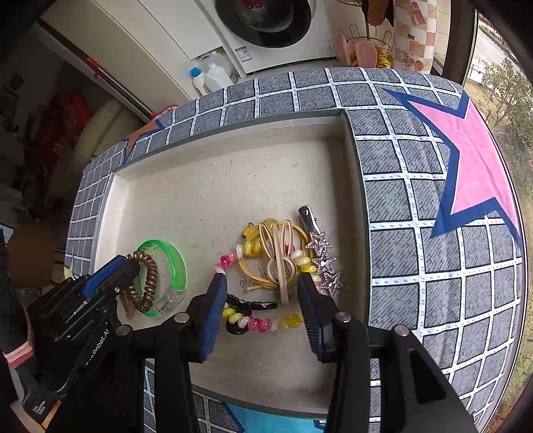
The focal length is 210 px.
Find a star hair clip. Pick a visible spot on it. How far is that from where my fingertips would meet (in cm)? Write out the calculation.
Where the fingertips would meet: at (262, 283), depth ≈ 12.9 cm
Star hair clip: at (330, 283), depth ≈ 12.7 cm
Forward = object depth - fingertip depth = 12.7 - 12.9 = -0.2 cm
Right of the fingertips ≈ 4.5 cm
Down from the fingertips ≈ 0.0 cm
Distance = sqrt(forward^2 + right^2 + down^2) = sqrt((-0.2)^2 + 4.5^2 + 0.0^2) = 4.5 cm
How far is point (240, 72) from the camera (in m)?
1.039
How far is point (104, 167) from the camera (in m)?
0.309
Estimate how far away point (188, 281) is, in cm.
16.8
